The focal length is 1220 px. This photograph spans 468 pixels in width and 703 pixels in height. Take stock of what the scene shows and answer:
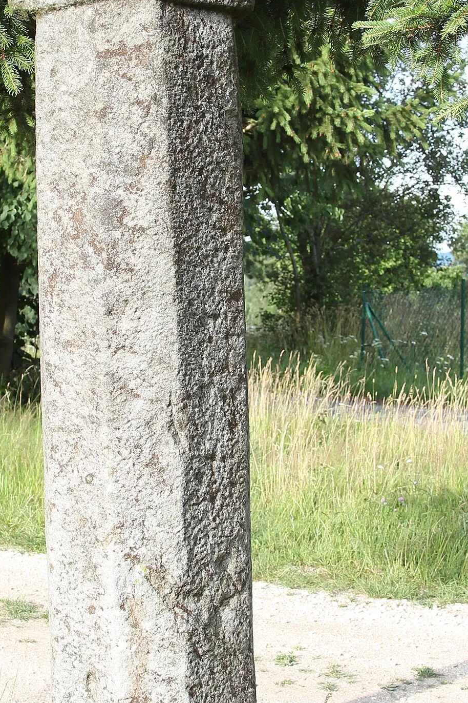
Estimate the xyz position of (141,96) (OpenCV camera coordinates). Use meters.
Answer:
(-0.20, -0.55, 2.60)

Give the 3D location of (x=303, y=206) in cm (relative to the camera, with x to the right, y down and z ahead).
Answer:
(111, -233, 1974)

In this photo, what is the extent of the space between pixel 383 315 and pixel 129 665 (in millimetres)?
19173

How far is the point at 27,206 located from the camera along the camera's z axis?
41.3 feet

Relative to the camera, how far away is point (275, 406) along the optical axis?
1001cm

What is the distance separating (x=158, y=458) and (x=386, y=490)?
6272 mm

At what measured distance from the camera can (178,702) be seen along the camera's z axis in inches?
104

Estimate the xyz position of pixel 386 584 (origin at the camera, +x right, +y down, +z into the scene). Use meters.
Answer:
(0.87, 1.33, 7.26)

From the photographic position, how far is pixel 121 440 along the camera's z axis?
2587mm

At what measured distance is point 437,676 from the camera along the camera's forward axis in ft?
19.1

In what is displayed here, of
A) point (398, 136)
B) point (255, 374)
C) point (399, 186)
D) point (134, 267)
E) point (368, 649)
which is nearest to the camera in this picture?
point (134, 267)

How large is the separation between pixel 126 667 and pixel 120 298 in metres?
0.78

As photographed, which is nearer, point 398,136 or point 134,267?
point 134,267

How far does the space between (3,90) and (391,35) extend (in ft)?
6.50

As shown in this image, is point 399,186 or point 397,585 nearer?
point 397,585

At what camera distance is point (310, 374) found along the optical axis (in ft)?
35.6

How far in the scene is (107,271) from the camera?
8.52 feet

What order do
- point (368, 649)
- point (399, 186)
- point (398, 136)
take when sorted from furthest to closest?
point (399, 186) > point (398, 136) > point (368, 649)

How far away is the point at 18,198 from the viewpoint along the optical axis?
12600mm

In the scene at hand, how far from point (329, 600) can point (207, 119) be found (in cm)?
475

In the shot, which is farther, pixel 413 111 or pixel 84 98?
pixel 413 111

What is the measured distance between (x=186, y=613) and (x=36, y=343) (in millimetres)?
12916

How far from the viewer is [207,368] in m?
2.68
